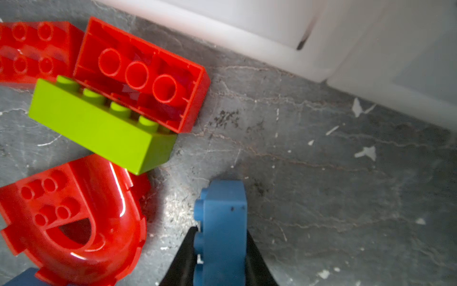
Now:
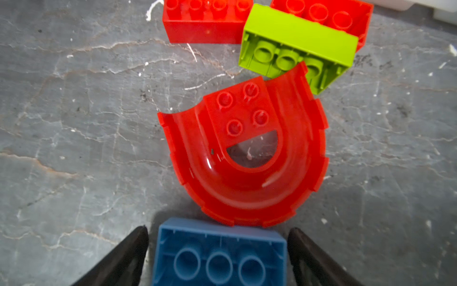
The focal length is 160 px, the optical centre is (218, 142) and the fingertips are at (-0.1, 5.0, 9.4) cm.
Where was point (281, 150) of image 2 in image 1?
[95, 235]
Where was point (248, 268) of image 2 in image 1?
out of view
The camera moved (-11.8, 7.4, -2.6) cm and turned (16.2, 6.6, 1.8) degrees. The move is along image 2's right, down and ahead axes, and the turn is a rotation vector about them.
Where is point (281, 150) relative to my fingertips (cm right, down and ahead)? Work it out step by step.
Match in image 1: (95, 235)
Lens distortion: small
Without the rotation = (95, 235) rotated by (-16.2, -6.6, -1.8) degrees = (26, 335)
Disparity in x = 26 - 281 = -255 px
Pixels from centre = 26 - 218 = -192 px
Depth = (focal length · move right - pixels from centre · move ahead) / disparity = (160 · (-11.8) - (-192) · (-2.6)) / (-255) = (-1888 - 499.2) / (-255) = -2387.2 / (-255) = 9.4 cm
Right of the camera = (x - centre x) · depth / focal length = (281 - 218) · 9.4 / 160 = 3.7 cm
Down from the camera = (y - centre y) · depth / focal length = (150 - 142) · 9.4 / 160 = 0.5 cm
Offset = (right, down, depth) - fingertips = (3.7, 0.5, 9.4) - (-0.1, 5.0, 9.4) = (3.8, -4.5, 0.0) cm
If I closed now, would that point be between the fingertips? no
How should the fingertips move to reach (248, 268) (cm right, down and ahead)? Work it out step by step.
Match in image 1: out of view, so can't triangulate
Estimated depth ≈ 7.8 cm
Right of the camera ≈ 1.4 cm
Down from the camera ≈ 5.7 cm
Offset = (right, down, depth) - fingertips = (1.4, 5.7, 7.8) - (-0.1, 5.0, 9.4) = (1.5, 0.7, -1.6) cm
If I closed now, would that point be between the fingertips? yes
